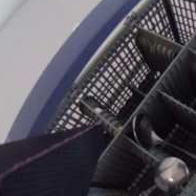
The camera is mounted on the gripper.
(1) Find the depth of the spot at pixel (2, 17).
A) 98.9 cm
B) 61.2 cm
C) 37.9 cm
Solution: B) 61.2 cm
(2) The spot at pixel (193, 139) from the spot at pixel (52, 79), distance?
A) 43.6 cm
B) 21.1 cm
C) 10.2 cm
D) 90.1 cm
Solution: B) 21.1 cm
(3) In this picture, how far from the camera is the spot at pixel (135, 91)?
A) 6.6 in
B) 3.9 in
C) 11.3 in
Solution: C) 11.3 in
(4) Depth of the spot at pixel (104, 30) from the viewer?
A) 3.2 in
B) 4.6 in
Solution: B) 4.6 in
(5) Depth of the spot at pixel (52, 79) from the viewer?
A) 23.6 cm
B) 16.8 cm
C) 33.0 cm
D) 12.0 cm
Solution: D) 12.0 cm
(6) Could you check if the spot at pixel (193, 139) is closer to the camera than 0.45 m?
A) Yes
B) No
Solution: A) Yes
